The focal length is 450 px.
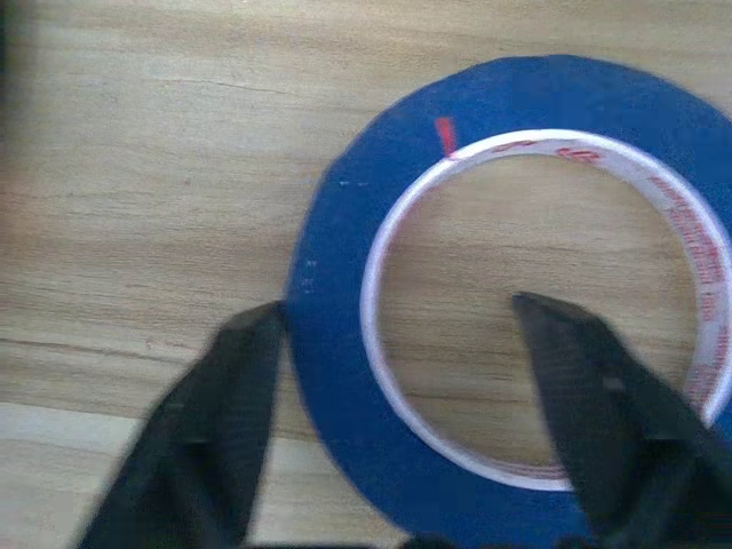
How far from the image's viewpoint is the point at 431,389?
0.374ft

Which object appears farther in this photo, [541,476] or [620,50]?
[620,50]

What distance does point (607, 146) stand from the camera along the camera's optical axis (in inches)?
4.24

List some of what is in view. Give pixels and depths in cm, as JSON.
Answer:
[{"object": "blue tape", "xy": [344, 379], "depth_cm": 10.4}]

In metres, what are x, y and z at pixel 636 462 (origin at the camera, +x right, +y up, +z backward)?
(0.041, -0.028, -0.066)

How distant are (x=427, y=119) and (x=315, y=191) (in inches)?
1.30

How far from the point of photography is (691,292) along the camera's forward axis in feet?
0.371

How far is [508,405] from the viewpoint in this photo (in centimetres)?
11.3

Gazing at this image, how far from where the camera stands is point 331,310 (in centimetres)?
10.6

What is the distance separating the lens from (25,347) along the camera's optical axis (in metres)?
0.120

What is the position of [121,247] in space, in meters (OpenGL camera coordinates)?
(-0.064, 0.007, -0.120)

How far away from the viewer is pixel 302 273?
0.109 metres

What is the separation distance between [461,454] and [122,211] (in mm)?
106

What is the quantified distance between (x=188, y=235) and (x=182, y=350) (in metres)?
0.031

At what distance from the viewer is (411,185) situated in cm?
10.7

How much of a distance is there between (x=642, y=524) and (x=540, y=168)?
0.268ft

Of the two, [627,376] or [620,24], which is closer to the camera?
[627,376]
